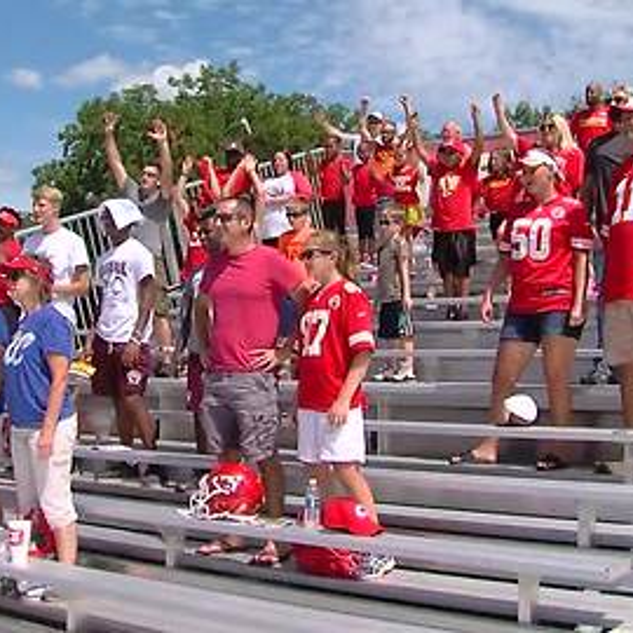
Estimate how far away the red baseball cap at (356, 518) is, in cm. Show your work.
Opposite edges: (320, 515), (383, 527)
True size ≈ 28.1 cm
Size in the image = sqrt((383 - 320)^2 + (527 - 515)^2) = 64 px
Focal length ≈ 1170 px
Depth = focal length * true size / size in the image = 1170 * 28.1 / 64 = 513.7 cm
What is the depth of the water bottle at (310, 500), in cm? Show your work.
Opposite edges: (310, 477), (310, 528)
True size ≈ 23.8 cm
Size in the image = 528 - 477 = 51 px
Depth = focal length * true size / size in the image = 1170 * 23.8 / 51 = 546.0 cm
